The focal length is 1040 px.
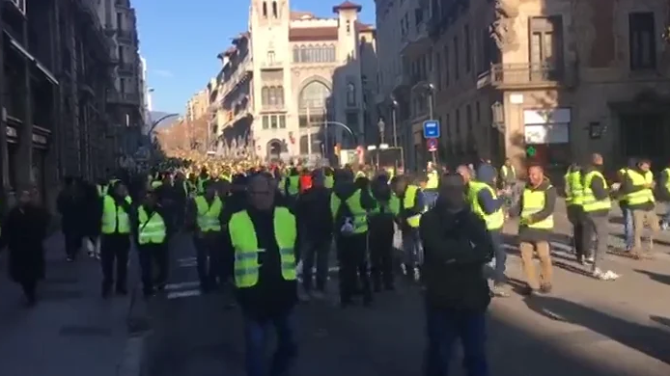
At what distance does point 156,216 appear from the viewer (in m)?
14.7

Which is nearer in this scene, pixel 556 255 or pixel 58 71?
pixel 556 255

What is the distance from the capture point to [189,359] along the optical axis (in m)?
10.5

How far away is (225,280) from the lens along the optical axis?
15683mm

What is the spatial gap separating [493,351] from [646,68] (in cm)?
3271

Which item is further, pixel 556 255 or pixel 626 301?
pixel 556 255

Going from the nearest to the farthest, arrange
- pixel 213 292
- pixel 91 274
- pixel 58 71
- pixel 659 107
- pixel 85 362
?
pixel 85 362, pixel 213 292, pixel 91 274, pixel 58 71, pixel 659 107

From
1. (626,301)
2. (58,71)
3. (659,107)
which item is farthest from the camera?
(659,107)

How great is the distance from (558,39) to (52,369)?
33107 mm

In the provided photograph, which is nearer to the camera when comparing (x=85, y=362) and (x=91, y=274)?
(x=85, y=362)

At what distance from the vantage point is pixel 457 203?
6.84 meters

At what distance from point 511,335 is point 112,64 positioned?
5083 centimetres

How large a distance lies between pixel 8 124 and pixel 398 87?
40.9 metres

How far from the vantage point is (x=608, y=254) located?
18.0m

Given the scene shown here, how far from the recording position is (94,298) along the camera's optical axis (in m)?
15.1

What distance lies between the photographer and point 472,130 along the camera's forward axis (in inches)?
1758

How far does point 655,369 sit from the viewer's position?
864 cm

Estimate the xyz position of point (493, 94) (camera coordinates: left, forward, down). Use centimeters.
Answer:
(-619, 4039, -363)

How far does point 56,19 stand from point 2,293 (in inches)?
731

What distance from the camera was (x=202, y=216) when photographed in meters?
15.5

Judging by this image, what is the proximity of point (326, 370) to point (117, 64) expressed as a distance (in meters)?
57.3

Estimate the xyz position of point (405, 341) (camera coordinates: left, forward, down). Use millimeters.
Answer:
(-721, 10575, 1564)

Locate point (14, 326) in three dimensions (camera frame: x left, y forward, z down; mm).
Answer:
(3835, 12551, 1660)
